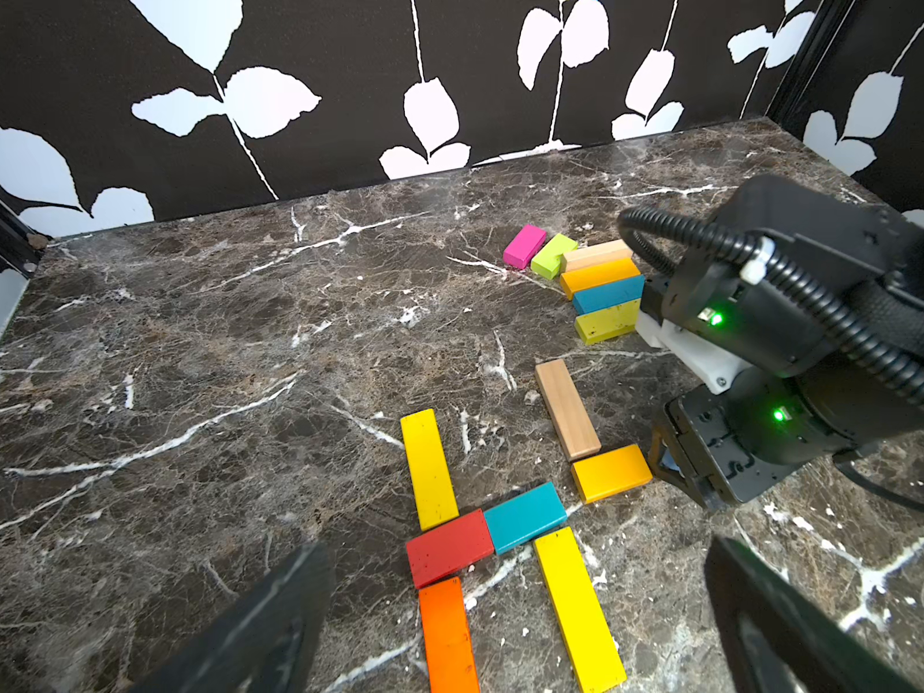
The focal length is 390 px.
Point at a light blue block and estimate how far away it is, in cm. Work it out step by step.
Position in the image: (531, 513)
Edges: (490, 534), (559, 501)
Apparent size = sqrt((559 - 490)**2 + (534 - 501)**2) = 76 px
True size ~ 5.7 cm
Depth = focal length * true size / apparent size = 390 * 5.7 / 76 = 29.2 cm
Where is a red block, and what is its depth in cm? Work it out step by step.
Position in the image: (454, 544)
Edges: (410, 566), (488, 530)
Apparent size = sqrt((488 - 410)**2 + (566 - 530)**2) = 86 px
True size ~ 5.9 cm
Depth = focal length * true size / apparent size = 390 * 5.9 / 86 = 26.8 cm
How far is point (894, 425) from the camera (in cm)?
16.1
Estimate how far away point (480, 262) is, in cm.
47.5
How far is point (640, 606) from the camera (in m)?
0.278
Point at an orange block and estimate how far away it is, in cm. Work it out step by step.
Position in the image: (450, 662)
Edges: (424, 641), (469, 634)
Apparent size = sqrt((469 - 424)**2 + (641 - 634)**2) = 46 px
True size ~ 2.9 cm
Depth = focal length * true size / apparent size = 390 * 2.9 / 46 = 24.6 cm
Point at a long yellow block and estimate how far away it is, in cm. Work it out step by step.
Position in the image: (593, 653)
Edges: (558, 619), (599, 604)
Apparent size = sqrt((599 - 558)**2 + (619 - 604)**2) = 44 px
True size ~ 3.0 cm
Depth = focal length * true size / apparent size = 390 * 3.0 / 44 = 26.6 cm
